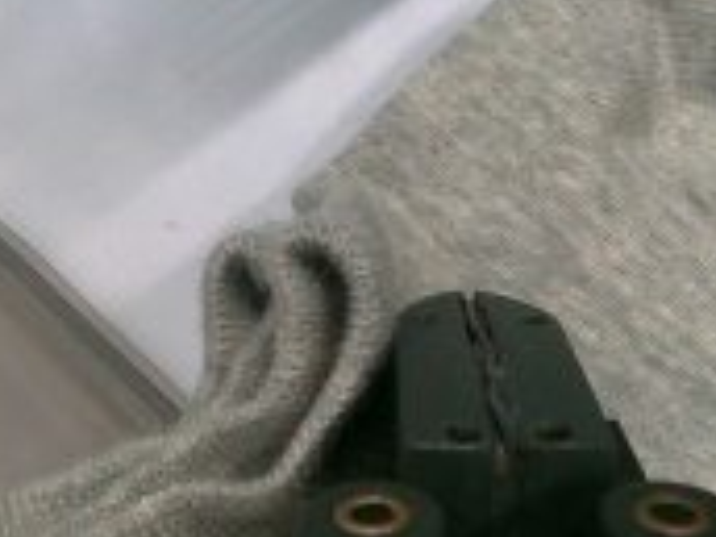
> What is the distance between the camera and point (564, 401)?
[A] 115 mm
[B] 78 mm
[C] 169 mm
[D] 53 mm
B
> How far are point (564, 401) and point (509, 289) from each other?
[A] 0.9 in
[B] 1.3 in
B
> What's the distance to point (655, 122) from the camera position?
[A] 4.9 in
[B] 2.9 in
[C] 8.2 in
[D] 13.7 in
A
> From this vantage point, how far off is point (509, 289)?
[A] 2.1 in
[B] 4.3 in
B
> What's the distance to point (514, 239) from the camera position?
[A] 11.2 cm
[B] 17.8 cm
A
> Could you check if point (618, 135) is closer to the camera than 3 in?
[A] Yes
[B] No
B
